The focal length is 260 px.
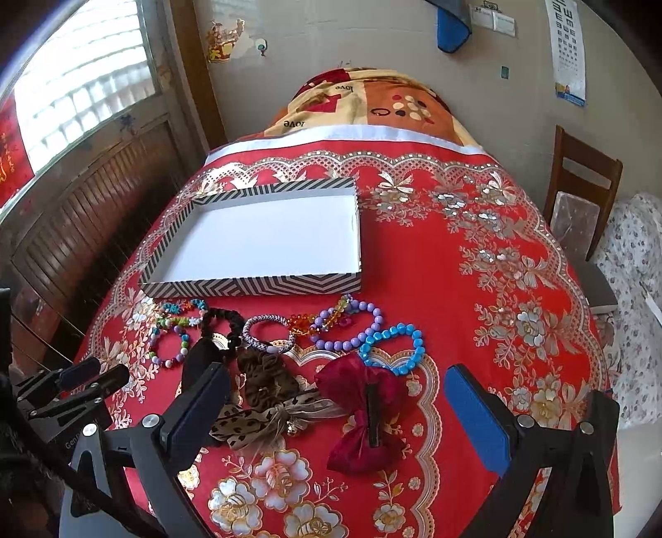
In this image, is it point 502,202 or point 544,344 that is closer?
point 544,344

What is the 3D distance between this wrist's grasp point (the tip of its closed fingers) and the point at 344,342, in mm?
130

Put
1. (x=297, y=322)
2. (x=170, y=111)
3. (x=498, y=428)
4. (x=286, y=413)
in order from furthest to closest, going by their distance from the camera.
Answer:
(x=170, y=111), (x=297, y=322), (x=286, y=413), (x=498, y=428)

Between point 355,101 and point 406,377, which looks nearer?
point 406,377

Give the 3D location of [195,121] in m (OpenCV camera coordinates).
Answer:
(-0.486, -0.608, 0.649)

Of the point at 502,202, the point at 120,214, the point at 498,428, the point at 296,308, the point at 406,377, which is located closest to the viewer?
the point at 498,428

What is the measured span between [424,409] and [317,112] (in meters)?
0.668

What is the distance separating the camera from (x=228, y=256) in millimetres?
369

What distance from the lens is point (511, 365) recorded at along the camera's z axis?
0.224 meters

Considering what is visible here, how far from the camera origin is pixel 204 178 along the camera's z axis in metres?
0.538

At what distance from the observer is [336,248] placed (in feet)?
1.160

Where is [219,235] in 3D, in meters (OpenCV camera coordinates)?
(-0.198, -0.101, 0.406)

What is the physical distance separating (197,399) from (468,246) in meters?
0.377

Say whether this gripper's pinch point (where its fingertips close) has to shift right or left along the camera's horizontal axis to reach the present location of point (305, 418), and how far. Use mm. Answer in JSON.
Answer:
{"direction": "left", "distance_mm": 26}

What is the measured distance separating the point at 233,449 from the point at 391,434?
144 millimetres

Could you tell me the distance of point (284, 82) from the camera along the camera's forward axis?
0.640m

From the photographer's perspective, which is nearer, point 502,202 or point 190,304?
point 190,304

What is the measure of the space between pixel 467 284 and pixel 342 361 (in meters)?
0.194

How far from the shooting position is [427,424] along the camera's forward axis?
20.5cm

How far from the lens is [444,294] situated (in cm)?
29.1

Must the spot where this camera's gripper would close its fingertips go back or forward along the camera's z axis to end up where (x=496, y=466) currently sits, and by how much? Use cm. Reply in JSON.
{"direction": "back", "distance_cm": 7.4}

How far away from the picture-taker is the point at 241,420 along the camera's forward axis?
0.193 m

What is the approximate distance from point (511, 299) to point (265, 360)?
30.6 centimetres

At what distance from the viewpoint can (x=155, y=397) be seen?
23.8 cm

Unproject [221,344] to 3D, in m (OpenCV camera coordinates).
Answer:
(-0.132, 0.060, 0.279)

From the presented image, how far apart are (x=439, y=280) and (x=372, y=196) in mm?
214

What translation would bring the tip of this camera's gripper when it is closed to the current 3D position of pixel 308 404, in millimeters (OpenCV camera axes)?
(-24, 62, 82)
